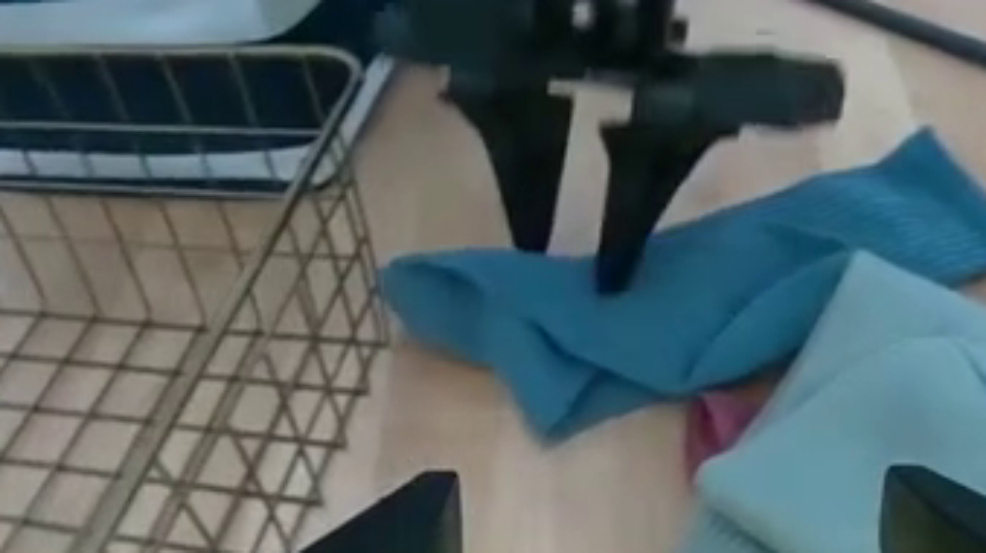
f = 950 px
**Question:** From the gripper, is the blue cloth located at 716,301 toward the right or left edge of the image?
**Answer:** right

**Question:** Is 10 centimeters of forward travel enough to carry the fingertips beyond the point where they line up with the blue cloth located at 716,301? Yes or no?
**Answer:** no

